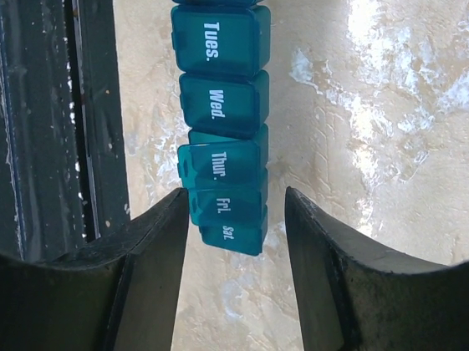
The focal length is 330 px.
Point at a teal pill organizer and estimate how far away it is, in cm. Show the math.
Pixel: (218, 41)
Edge pixels: (220, 78), (221, 7)
Size in pixels = √((221 − 220)² + (78 − 7)²) = 71 px
True size ≈ 2.9 cm
Depth = focal length × true size / size in pixels = 330 × 2.9 / 71 = 13.5 cm
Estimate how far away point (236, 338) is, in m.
0.253
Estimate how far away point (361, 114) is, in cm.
22.0
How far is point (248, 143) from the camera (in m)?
0.153
